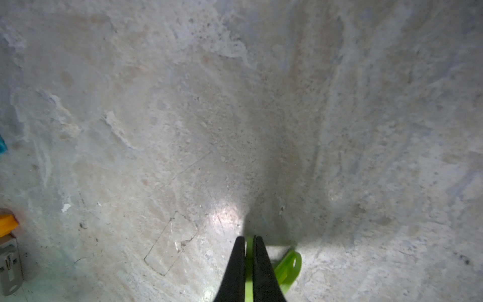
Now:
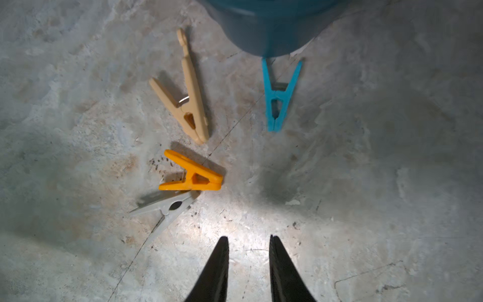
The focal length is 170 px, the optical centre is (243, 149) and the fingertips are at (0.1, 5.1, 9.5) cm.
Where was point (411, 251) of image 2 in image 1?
[178, 196]
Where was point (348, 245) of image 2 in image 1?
[128, 221]
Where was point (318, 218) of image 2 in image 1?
[90, 210]
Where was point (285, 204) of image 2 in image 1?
[62, 212]
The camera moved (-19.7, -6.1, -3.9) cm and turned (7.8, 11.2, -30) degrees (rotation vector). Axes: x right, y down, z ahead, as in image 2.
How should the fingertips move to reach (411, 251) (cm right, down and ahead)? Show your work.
Match in image 1: (178, 196)
Lens distortion: small
Without the rotation = (178, 196) rotated by (-7.8, -11.2, 30) degrees = (110, 173)
Disparity in x = 110 − 411 = -301 px
Pixels from centre = 110 − 243 = -133 px
Depth = (focal length × move right − pixels from centre × move ahead) ÷ disparity = (170 × (-19.7) − (-133) × (-3.9)) ÷ (-301) = (-3349 − 518.7) ÷ (-301) = -3867.7 ÷ (-301) = 12.8 cm
Right of the camera ≈ 12.7 cm
Down from the camera ≈ 7.2 cm
From the fingertips = (right, down, depth) − fingertips = (12.7, 7.2, 12.8) − (0.1, 5.1, 9.5) = (12.6, 2.1, 3.3) cm
Is that point where the fingertips would close? no
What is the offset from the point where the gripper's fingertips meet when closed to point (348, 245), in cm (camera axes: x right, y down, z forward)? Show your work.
Match in image 1: (128, 221)
Lens distortion: small
Without the rotation = (128, 221) rotated by (-7.8, -11.2, 30) degrees = (30, 170)
Disparity in x = 30 − 348 = -318 px
Pixels from centre = 30 − 243 = -213 px
Depth = (focal length × move right − pixels from centre × move ahead) ÷ disparity = (170 × (-19.7) − (-213) × (-3.9)) ÷ (-318) = (-3349 − 830.7) ÷ (-318) = -4179.7 ÷ (-318) = 13.1 cm
Right of the camera ≈ 8.1 cm
Down from the camera ≈ 6.9 cm
From the fingertips = (right, down, depth) − fingertips = (8.1, 6.9, 13.1) − (0.1, 5.1, 9.5) = (8.0, 1.8, 3.6) cm
Is that point where the fingertips would close? no
